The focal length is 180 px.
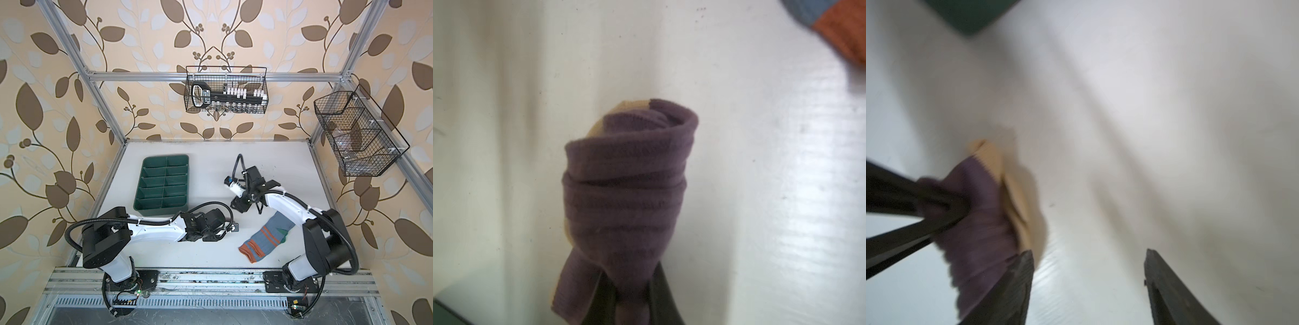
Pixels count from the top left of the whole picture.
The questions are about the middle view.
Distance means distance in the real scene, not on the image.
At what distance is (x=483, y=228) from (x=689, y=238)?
215mm

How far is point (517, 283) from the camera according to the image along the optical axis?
0.166 m

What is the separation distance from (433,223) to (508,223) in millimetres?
173

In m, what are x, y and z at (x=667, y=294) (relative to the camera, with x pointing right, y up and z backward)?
(0.006, -0.042, -0.062)

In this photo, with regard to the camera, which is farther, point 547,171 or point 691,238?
point 547,171

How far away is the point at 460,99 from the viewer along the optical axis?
6.91 inches

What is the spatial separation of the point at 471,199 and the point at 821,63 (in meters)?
0.298

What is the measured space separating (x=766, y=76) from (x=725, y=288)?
102 millimetres

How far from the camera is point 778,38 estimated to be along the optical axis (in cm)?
8.6

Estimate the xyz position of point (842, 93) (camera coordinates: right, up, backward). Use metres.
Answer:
(0.078, 0.026, -0.081)

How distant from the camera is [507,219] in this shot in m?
0.164

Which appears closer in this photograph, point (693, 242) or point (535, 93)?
point (693, 242)

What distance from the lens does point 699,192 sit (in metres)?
0.103

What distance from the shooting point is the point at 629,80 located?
111 millimetres

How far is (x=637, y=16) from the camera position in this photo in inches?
4.17

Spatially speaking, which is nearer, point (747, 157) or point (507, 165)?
point (747, 157)

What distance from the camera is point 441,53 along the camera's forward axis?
0.182m
